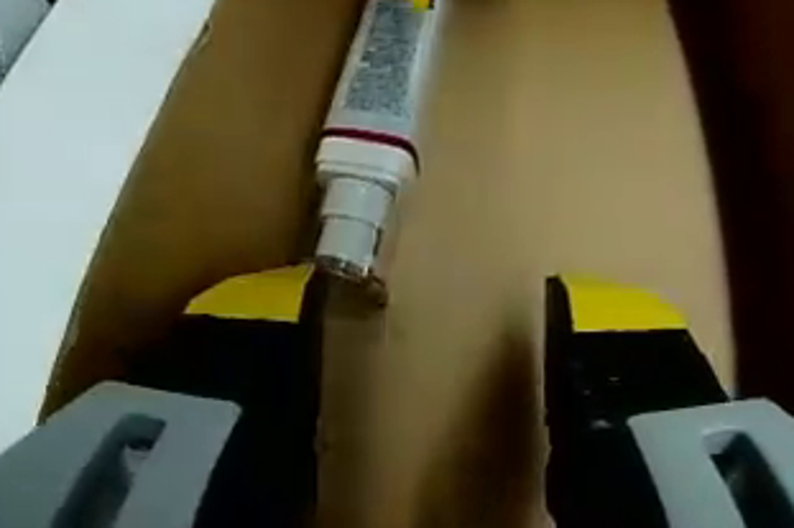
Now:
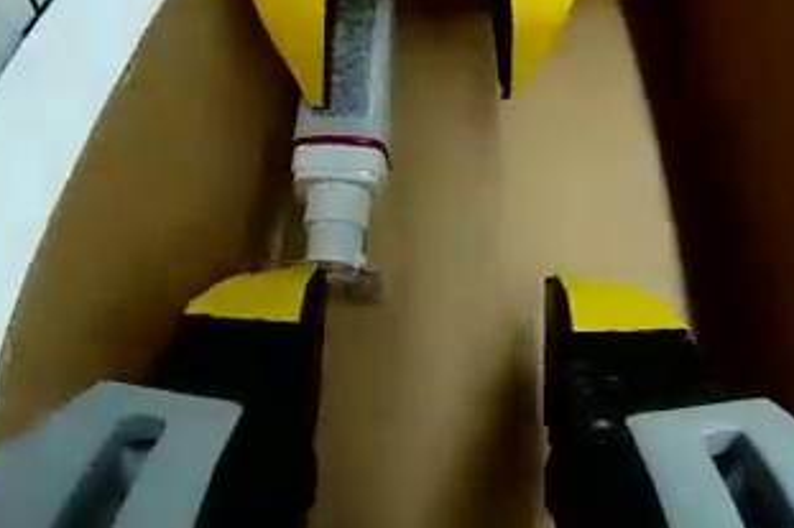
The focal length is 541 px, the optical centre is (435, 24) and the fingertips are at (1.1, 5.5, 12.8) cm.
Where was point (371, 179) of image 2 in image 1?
[393, 180]
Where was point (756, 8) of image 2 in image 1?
out of view
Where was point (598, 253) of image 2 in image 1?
[625, 257]
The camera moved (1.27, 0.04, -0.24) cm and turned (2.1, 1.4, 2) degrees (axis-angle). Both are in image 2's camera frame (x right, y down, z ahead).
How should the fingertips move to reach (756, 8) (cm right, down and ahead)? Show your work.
In image 1: out of view, so can't triangulate
Estimated depth ≈ 14.0 cm
Right of the camera ≈ 9.5 cm
Down from the camera ≈ -0.5 cm
Offset = (right, down, depth) − fingertips = (9.5, -0.5, 14.0) − (1.1, 5.5, 12.8) = (8.4, -6.0, 1.2) cm
Would closing now pinch that exact spot? no
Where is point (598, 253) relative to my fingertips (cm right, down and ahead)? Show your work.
In image 1: (625, 257)
Lens distortion: too large to triangulate
Estimated depth ≈ 14.8 cm
Right of the camera ≈ 4.9 cm
Down from the camera ≈ 7.0 cm
Offset = (right, down, depth) − fingertips = (4.9, 7.0, 14.8) − (1.1, 5.5, 12.8) = (3.8, 1.5, 2.0) cm
Would closing now pinch that exact spot? no
